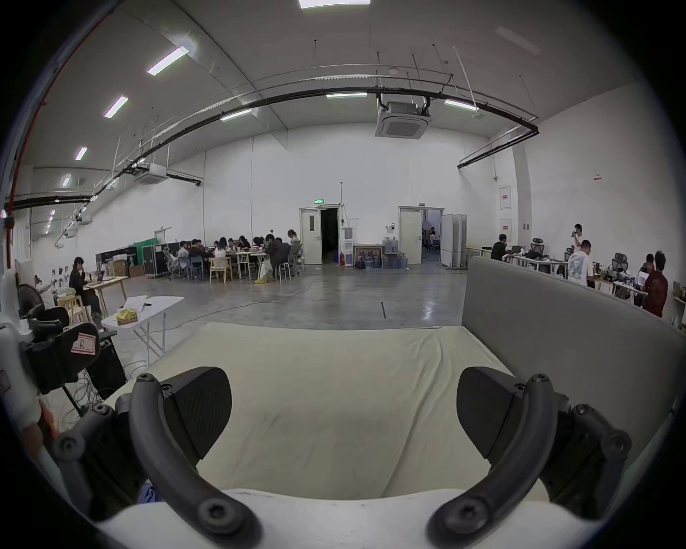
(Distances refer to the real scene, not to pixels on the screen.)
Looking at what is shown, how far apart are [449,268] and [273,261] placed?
212.59 inches

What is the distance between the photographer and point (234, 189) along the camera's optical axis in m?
6.80

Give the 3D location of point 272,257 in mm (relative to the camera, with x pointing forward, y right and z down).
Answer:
(4681, -1686, -415)

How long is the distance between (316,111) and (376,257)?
5.32 metres

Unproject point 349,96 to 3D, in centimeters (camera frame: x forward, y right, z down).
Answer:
(425.0, 18.4, -499.8)

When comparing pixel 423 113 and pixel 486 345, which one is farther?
pixel 423 113

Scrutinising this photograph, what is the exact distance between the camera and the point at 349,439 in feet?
1.72

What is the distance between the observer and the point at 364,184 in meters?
6.62

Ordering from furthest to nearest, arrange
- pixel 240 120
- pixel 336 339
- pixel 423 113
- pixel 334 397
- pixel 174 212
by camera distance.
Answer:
pixel 174 212 > pixel 240 120 > pixel 423 113 > pixel 336 339 > pixel 334 397

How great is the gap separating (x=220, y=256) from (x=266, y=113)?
4.37 meters

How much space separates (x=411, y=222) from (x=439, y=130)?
12.906 ft

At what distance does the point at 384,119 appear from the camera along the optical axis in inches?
116.40

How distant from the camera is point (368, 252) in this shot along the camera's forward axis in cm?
662.7

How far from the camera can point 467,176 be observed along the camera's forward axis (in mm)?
6240

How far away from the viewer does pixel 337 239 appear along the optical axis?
7555 mm

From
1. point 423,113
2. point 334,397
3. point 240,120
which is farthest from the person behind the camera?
point 240,120

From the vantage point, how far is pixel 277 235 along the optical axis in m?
7.15

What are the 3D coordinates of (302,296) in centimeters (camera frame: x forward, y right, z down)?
(373.4, -75.2, 41.1)

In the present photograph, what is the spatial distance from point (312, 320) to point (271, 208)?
18.735 ft

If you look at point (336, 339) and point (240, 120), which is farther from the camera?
point (240, 120)

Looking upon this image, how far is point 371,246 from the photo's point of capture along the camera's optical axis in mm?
6546

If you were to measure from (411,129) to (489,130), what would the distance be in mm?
5150

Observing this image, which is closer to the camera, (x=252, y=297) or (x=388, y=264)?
(x=252, y=297)
